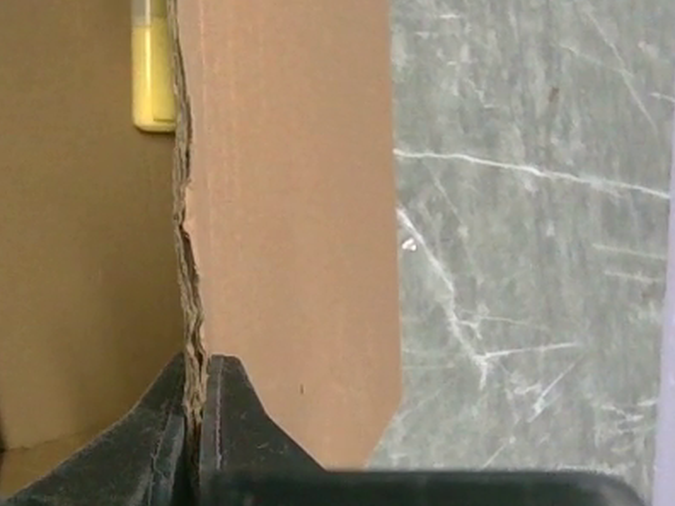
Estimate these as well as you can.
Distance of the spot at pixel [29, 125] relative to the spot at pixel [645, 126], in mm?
roughly 420 millimetres
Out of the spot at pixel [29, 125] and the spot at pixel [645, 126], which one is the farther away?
the spot at pixel [645, 126]
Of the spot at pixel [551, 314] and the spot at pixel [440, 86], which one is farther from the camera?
the spot at pixel [551, 314]
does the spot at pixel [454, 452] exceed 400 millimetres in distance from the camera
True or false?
true
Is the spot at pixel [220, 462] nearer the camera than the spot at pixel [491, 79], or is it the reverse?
the spot at pixel [220, 462]
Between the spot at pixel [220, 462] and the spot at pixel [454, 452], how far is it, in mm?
roughly 409 millimetres
